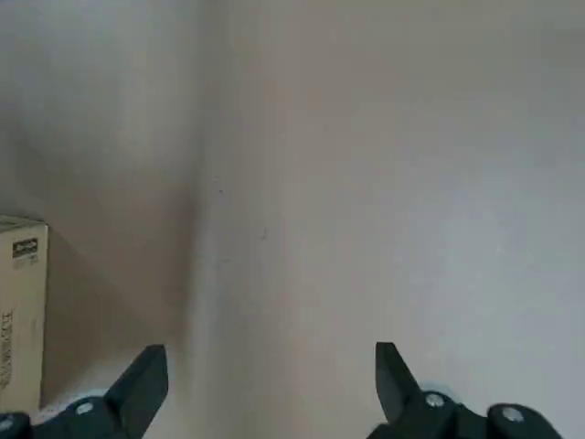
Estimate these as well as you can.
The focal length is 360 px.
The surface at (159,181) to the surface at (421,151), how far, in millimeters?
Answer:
407 millimeters.
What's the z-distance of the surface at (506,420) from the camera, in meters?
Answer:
0.088 meters.
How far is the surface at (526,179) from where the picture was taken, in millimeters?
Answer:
528 millimeters.
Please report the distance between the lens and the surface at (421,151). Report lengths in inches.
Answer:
20.9 inches.
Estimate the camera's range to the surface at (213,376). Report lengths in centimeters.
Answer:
59.5 centimeters.
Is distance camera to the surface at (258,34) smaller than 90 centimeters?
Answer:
Yes.
